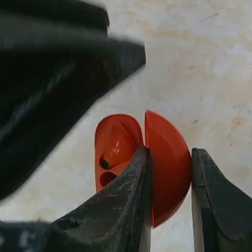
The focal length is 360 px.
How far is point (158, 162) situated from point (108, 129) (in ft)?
0.103

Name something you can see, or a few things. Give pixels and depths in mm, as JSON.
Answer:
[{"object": "red charging case", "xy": [170, 172], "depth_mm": 135}]

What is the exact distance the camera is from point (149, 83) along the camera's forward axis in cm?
36.1

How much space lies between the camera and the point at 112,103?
37.0 cm

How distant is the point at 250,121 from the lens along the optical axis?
1.085ft

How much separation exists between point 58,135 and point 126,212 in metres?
0.055

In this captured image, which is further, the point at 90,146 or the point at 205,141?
the point at 90,146

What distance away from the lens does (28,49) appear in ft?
0.330

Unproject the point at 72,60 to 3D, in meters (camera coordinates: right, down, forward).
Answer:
(-0.016, -0.021, 0.115)

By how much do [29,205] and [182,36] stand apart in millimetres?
229

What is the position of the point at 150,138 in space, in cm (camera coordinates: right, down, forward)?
(1.0, 0.5, 13.9)

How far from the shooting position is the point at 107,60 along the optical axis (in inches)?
4.91

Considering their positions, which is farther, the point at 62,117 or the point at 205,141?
the point at 205,141

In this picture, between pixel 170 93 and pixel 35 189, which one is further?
pixel 35 189

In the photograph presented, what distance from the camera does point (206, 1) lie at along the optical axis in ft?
1.159

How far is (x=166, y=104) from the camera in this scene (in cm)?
35.5

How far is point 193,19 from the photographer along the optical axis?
355 mm

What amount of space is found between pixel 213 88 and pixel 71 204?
0.592 ft
